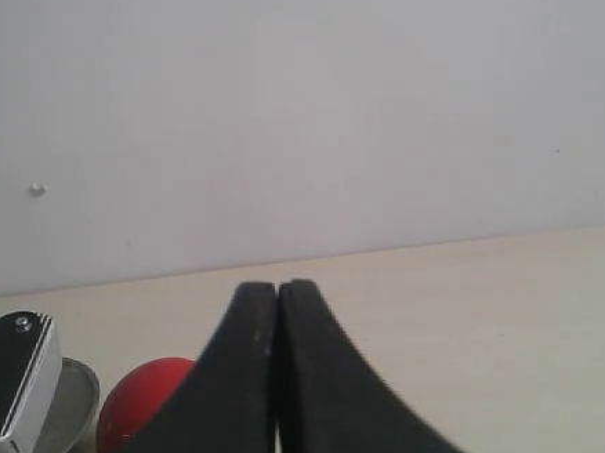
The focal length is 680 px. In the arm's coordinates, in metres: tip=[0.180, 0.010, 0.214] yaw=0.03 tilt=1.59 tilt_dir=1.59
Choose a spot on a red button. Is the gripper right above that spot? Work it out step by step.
Red button: at (142, 397)
Where the gripper would land: below the image
Offset right in the image: about -0.124 m
Offset up in the image: about 0.251 m
Image right, in the arm's axes = (cos(yaw), sin(yaw)) = (cos(0.03), sin(0.03)) = (1.000, 0.030)
Image up, in the arm's axes = (-sin(yaw), cos(yaw)) = (-0.030, 1.000)
Move = offset right * image right + offset up * image up = -0.124 * (1.000, 0.030) + 0.251 * (-0.030, 1.000) = (-0.132, 0.247) m
New position = tip + move = (0.180, 0.010) + (-0.132, 0.247) = (0.048, 0.257) m
Distance to move = sqrt((-0.132)^2 + 0.247^2) = 0.280 m
Lined up (within 0.02 m)? 0.280 >= 0.02, so no
